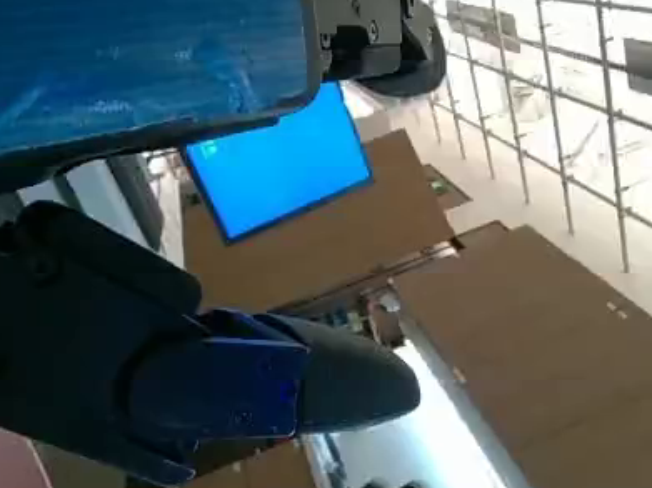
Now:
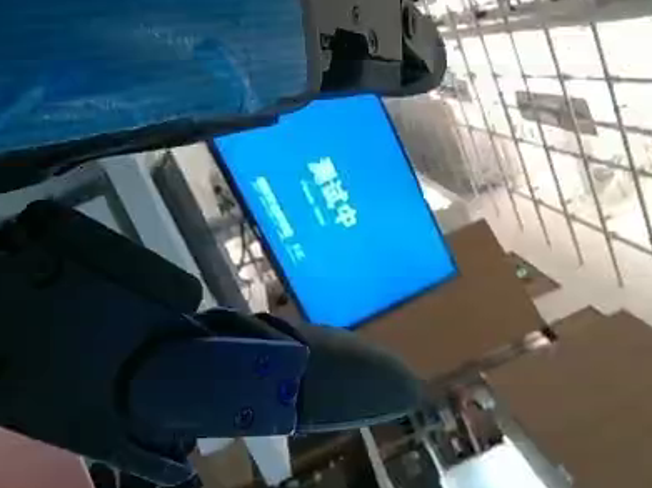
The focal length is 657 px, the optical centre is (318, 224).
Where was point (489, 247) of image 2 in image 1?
[407, 158]
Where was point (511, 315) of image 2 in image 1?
[422, 225]
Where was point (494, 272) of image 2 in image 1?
[410, 182]
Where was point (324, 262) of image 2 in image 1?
[241, 166]
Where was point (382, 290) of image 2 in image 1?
[296, 192]
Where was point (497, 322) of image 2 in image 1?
[408, 230]
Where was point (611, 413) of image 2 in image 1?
[505, 321]
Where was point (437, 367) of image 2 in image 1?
[348, 271]
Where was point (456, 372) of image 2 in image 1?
[365, 277]
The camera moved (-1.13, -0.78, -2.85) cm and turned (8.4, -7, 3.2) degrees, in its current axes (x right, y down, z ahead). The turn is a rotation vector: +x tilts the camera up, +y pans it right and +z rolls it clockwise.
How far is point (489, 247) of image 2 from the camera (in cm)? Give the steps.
In image 1: (407, 158)
Lens distortion: small
Corrected for the turn = (407, 158) rotated by (-8.4, 7, -3.2) degrees = (489, 247)
Parallax in x = 489 − 489 = 0 px, too small to triangulate
Depth by eye ≈ 382.0 cm
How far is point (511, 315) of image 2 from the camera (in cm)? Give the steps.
In image 1: (422, 225)
Lens distortion: small
Corrected for the turn = (422, 225) rotated by (-8.4, 7, -3.2) degrees = (511, 315)
Parallax in x = 511 − 511 = 0 px, too small to triangulate
Depth by eye ≈ 364.8 cm
